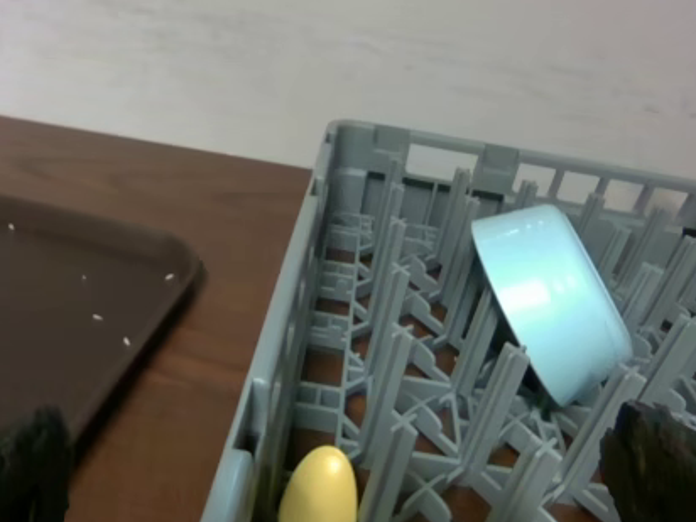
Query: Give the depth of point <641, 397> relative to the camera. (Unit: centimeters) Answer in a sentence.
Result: From the viewpoint of this photo, point <641, 397> is 32.3 centimeters away.
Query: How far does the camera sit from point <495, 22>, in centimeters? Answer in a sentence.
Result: Seen from the camera, point <495, 22> lies at a depth of 53.3 centimeters.
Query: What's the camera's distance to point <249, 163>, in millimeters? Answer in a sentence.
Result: The range from the camera to point <249, 163> is 599 millimeters.
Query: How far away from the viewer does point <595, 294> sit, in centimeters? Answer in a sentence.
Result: The distance from the camera to point <595, 294> is 27.7 centimeters.
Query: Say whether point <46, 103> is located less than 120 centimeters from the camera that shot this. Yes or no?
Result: Yes.
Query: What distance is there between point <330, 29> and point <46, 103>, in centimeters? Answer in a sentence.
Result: The estimated distance from point <46, 103> to point <330, 29> is 32.6 centimeters.
